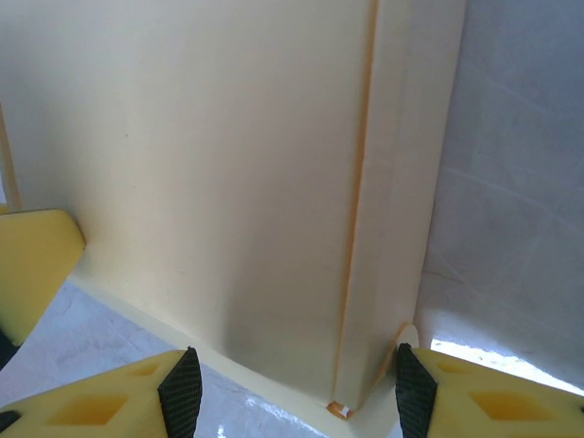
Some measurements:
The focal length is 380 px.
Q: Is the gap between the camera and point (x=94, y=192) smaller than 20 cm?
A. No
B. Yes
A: B.
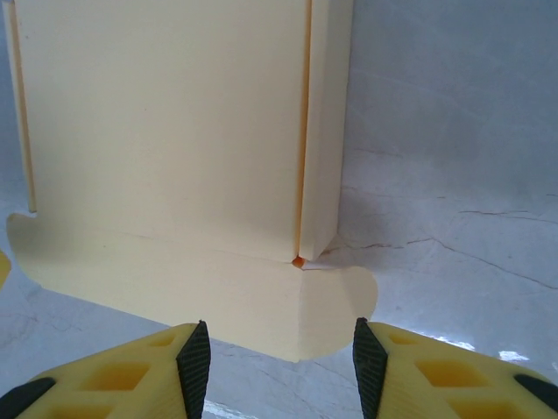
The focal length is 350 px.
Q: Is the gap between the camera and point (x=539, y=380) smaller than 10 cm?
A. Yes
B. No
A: A.
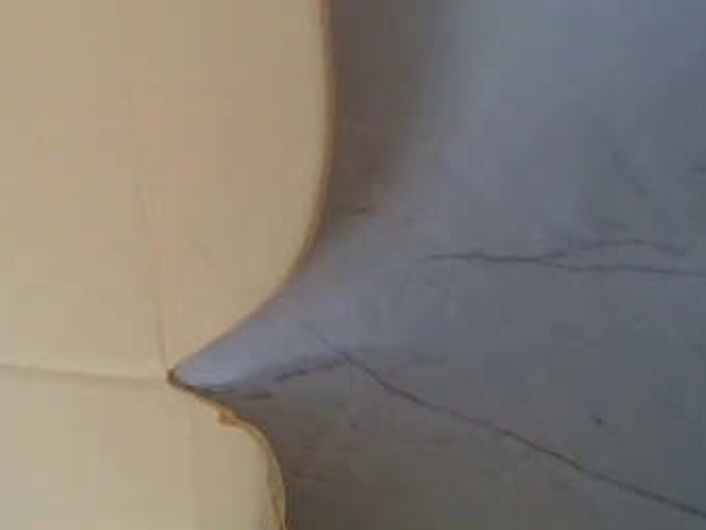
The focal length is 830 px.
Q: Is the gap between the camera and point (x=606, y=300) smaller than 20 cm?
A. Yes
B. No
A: A.
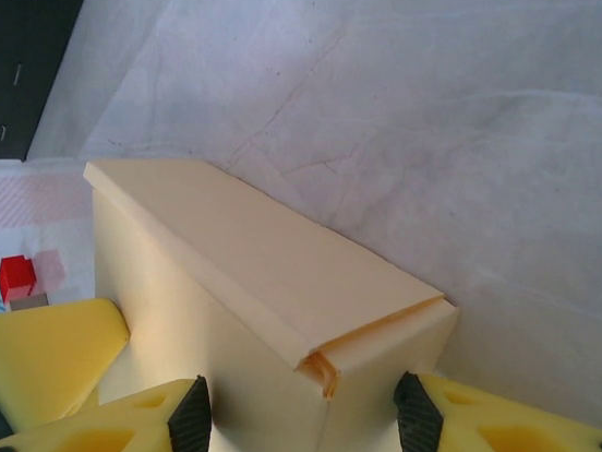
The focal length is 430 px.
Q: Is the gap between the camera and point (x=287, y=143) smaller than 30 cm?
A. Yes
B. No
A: A.
